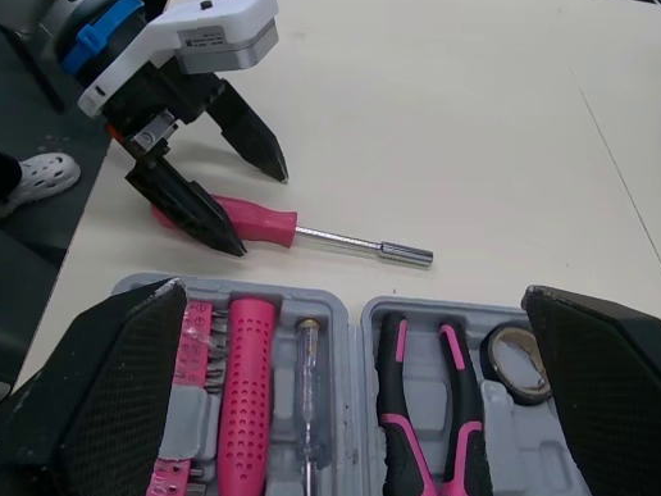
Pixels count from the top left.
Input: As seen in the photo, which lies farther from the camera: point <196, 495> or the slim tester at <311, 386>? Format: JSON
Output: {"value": "slim tester at <311, 386>"}
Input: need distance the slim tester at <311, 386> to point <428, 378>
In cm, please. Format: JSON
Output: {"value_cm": 6.4}
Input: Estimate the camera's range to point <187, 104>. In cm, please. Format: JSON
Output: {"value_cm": 26.2}
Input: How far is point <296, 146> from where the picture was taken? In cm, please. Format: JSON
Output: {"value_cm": 36.2}
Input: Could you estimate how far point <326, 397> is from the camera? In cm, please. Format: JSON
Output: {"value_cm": 23.8}
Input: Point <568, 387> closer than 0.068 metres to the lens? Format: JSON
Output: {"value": false}
